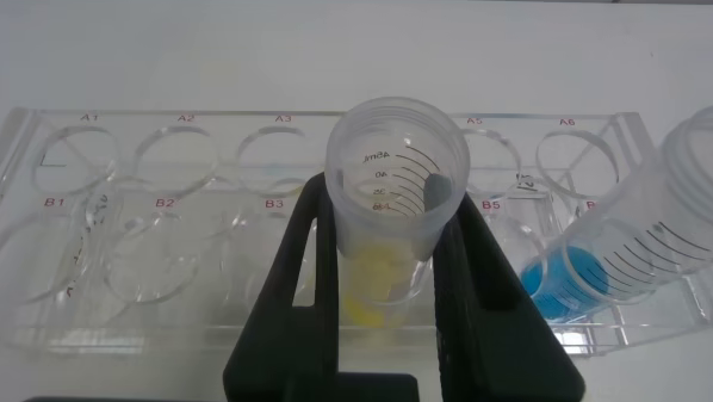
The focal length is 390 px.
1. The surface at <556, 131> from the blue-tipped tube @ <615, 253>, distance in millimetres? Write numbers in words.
one hundred fifty-two millimetres
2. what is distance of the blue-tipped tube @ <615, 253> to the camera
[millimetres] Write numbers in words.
one hundred eleven millimetres
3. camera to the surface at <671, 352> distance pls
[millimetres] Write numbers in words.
one hundred eighty-one millimetres
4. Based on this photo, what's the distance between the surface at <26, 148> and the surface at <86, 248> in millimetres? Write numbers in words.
eighty-eight millimetres
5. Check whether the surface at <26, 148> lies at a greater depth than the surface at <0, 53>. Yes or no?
no
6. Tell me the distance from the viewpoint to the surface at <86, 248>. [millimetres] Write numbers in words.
one hundred ninety-eight millimetres
